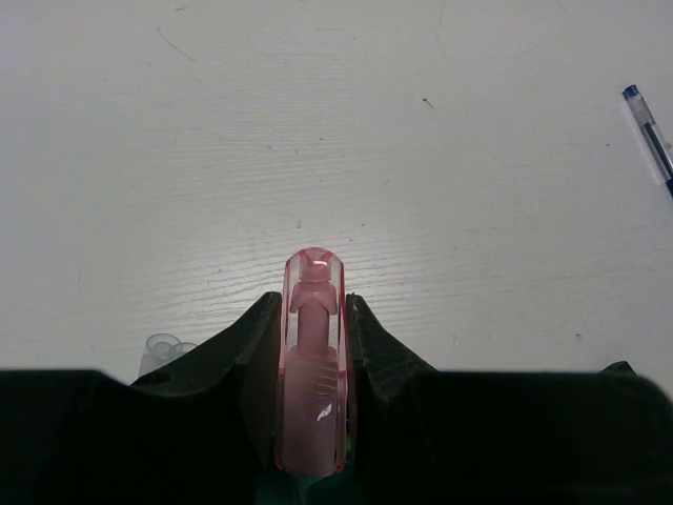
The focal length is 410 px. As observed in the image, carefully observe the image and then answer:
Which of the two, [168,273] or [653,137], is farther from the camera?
[653,137]

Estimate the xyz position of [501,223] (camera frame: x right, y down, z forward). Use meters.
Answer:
(0.124, -0.024, 0.295)

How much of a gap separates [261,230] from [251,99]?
0.099 m

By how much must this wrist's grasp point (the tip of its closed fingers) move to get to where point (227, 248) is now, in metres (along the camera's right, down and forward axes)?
(-0.059, -0.022, 0.115)

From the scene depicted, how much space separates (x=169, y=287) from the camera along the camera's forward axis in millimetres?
253

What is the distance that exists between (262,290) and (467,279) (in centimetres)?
13.8

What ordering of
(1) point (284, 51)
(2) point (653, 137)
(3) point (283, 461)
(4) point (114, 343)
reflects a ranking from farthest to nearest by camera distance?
(2) point (653, 137) → (1) point (284, 51) → (4) point (114, 343) → (3) point (283, 461)

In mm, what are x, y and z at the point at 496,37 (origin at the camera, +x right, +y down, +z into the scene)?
(140, -182, 340)

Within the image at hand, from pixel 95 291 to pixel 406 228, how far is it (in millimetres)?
202

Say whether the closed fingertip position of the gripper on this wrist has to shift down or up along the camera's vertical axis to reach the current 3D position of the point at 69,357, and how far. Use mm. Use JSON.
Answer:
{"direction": "down", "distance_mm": 41}

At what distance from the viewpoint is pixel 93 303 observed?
0.245 m

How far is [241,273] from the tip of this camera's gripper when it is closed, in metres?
0.123

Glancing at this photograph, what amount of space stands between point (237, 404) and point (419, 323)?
207 mm

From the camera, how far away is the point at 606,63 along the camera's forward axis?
349 millimetres

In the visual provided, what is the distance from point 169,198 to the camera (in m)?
0.268

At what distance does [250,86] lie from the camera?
0.976 feet

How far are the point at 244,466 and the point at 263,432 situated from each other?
2.2 cm

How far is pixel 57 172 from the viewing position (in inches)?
10.32

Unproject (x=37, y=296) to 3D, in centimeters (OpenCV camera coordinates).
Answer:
(-17.2, 2.3, 24.2)

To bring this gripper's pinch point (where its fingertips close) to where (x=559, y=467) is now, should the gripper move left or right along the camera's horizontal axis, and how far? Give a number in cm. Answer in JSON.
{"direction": "right", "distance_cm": 2.2}

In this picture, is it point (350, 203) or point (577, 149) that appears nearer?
point (350, 203)

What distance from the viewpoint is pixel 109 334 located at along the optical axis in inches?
9.52

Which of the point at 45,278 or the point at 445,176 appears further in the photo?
the point at 445,176

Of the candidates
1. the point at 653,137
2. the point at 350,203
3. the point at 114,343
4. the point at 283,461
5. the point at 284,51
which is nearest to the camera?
the point at 283,461

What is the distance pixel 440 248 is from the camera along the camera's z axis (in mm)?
284

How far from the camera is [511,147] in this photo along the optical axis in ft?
1.028
